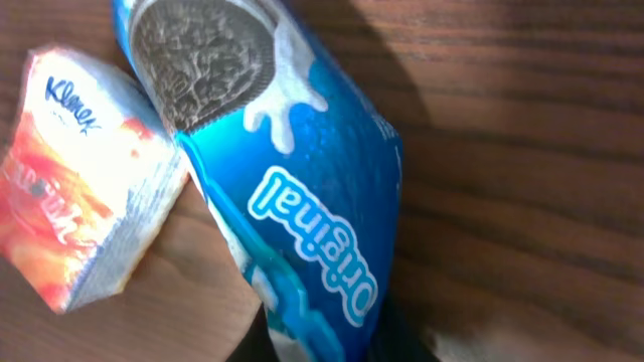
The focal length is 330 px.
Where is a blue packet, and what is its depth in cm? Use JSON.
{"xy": [292, 146], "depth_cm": 6.2}
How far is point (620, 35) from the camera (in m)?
0.079
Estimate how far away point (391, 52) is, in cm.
9.6
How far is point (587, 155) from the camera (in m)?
0.081
